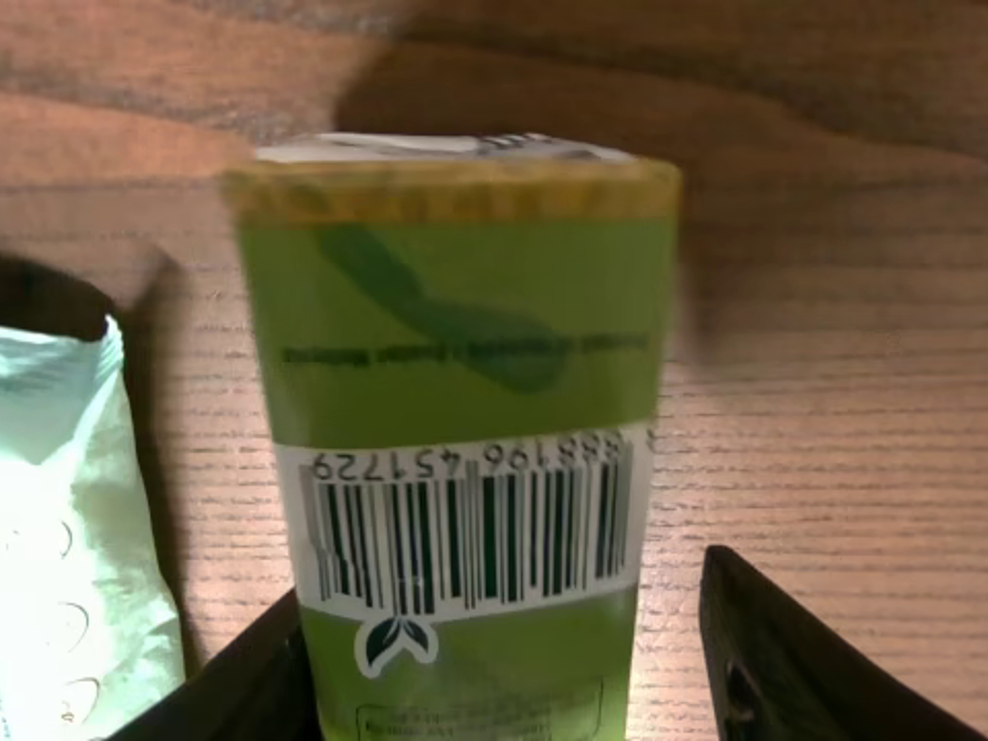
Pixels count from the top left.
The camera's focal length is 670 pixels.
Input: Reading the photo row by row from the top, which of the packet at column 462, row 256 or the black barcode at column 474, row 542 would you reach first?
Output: the packet
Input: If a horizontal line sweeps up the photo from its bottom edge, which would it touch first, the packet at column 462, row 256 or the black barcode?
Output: the black barcode
